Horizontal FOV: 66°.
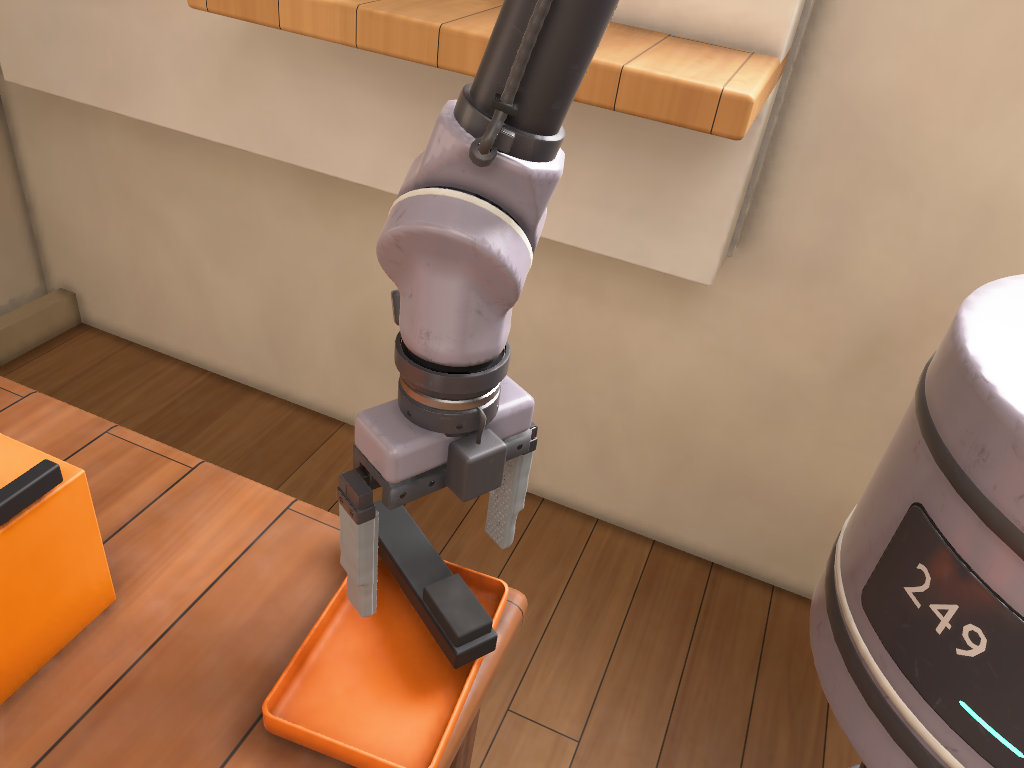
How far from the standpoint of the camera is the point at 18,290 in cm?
202.9

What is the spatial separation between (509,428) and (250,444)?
4.704 feet

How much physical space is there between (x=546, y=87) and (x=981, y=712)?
0.398 metres

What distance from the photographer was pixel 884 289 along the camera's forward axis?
1276mm

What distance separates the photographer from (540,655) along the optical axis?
1.450 meters

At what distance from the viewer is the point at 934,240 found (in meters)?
1.211

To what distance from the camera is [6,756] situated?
490mm

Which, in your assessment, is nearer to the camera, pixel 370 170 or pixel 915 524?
pixel 915 524

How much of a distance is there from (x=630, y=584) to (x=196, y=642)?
1.166m

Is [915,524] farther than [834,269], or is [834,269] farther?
[834,269]

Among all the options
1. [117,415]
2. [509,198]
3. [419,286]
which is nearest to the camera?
[509,198]

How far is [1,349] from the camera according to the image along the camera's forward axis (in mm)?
1919

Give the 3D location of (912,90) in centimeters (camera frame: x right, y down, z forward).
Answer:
(56.8, -41.6, 112.4)

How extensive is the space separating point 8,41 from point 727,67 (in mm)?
1342

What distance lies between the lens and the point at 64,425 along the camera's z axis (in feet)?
2.425

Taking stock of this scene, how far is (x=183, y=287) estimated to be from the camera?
190.4cm

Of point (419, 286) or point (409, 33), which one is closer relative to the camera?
point (419, 286)

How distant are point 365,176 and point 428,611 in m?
0.927

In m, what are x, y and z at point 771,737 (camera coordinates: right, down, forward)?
(0.450, 0.612, 1.373)

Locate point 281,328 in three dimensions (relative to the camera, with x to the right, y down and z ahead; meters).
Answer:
(-0.537, -0.129, 1.845)

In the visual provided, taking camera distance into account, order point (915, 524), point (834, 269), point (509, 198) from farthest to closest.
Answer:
point (834, 269) > point (915, 524) > point (509, 198)

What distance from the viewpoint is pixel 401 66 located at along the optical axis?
1.200 m

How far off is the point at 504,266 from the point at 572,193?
2.732ft
